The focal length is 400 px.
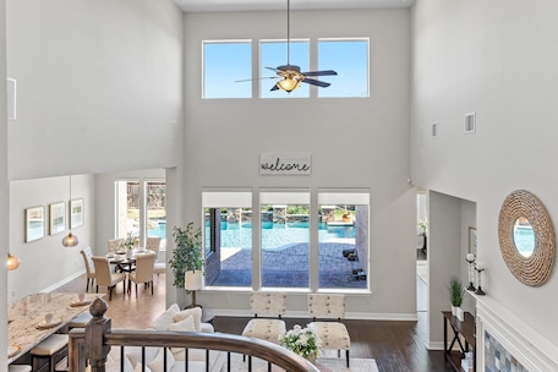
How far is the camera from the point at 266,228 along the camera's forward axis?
798cm

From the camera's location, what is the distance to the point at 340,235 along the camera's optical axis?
7.88 meters

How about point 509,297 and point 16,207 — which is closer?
point 509,297

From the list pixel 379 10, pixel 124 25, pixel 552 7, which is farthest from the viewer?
pixel 379 10

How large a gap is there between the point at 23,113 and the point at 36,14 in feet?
3.00

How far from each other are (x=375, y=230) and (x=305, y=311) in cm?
207

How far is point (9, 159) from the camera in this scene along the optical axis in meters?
3.16

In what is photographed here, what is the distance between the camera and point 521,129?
11.3 feet

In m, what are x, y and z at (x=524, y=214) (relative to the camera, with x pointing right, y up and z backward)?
(2.12, -0.24, -3.41)

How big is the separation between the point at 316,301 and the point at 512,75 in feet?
15.6

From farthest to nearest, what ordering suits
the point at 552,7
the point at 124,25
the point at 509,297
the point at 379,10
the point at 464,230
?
the point at 379,10
the point at 464,230
the point at 124,25
the point at 509,297
the point at 552,7

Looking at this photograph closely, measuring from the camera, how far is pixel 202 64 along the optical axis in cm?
774

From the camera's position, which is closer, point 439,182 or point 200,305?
point 439,182

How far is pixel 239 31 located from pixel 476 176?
17.3 feet

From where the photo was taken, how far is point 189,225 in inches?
295

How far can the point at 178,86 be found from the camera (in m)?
7.44

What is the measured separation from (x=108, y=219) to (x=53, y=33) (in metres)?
8.08

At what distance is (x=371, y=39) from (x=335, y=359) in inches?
224

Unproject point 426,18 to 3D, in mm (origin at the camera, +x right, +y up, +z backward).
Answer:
(2435, 2758, -6346)

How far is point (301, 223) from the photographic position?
792cm

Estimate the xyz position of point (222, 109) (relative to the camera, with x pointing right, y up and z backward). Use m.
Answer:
(-1.12, 1.52, -7.73)

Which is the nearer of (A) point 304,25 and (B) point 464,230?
(B) point 464,230

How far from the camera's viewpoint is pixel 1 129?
8.22ft
